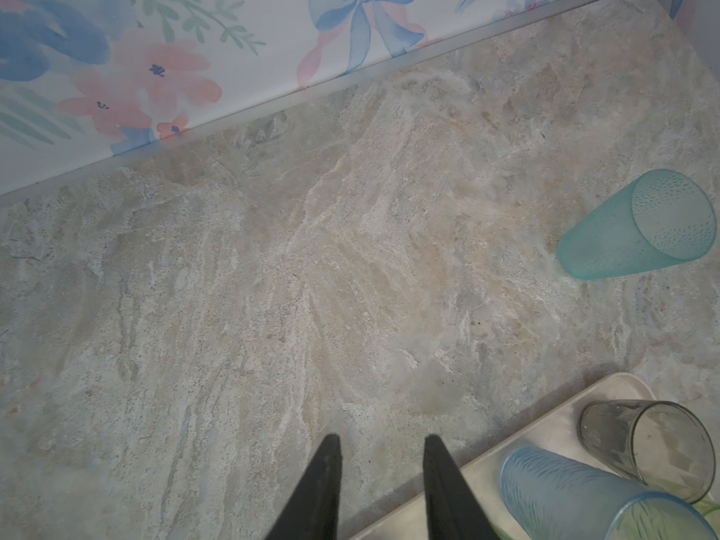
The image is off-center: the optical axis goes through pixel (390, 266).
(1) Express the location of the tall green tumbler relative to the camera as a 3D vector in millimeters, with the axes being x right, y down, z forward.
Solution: 227, -36, 259
